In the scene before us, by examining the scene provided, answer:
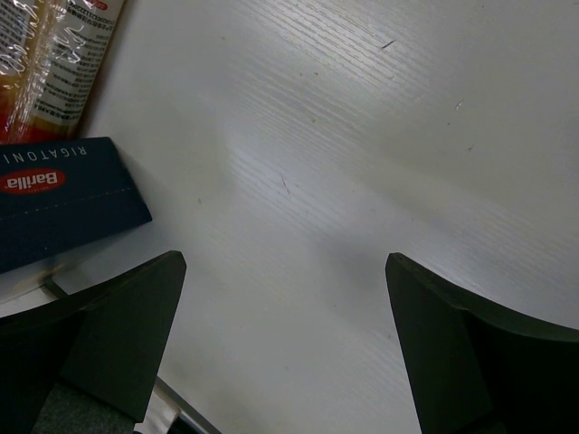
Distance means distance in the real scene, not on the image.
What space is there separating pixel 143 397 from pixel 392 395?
17.5 cm

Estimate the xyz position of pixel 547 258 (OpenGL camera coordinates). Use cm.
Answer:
(12.4, -2.2, -17.3)

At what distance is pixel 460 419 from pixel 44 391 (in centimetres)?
9.0

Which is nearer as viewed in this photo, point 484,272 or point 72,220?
point 484,272

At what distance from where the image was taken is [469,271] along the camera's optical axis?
191 mm

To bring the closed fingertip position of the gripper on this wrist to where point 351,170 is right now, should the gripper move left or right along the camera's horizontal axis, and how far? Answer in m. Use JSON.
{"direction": "right", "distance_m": 0.037}

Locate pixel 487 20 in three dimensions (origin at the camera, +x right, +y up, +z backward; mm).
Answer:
(85, 88, -158)

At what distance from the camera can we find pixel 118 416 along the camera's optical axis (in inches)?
3.90

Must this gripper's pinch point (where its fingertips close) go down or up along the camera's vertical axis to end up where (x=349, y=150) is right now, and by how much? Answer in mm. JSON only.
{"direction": "up", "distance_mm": 55}

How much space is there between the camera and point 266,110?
0.216 metres

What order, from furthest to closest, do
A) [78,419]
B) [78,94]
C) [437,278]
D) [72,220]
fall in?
[78,94] → [72,220] → [437,278] → [78,419]

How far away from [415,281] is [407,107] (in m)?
0.106

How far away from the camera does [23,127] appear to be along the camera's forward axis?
0.853 feet

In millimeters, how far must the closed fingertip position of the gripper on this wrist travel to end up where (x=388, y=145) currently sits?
89

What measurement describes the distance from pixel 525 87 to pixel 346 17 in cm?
9.3

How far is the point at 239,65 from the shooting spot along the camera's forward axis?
21.6 cm

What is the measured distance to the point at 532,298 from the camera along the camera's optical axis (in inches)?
7.13

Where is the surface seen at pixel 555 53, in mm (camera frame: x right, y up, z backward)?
(111, 69, -151)

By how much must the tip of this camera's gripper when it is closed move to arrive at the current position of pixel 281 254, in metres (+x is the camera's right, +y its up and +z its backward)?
(-0.005, -0.008, -0.091)

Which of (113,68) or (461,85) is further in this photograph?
(113,68)

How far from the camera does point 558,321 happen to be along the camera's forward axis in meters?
0.179

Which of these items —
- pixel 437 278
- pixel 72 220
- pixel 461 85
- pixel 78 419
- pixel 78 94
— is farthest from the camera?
pixel 78 94

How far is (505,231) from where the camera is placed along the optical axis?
178 millimetres

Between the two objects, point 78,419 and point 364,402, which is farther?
point 364,402

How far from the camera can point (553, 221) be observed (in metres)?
0.168

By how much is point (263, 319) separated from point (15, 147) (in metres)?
0.197

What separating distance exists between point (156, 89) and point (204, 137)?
51 millimetres
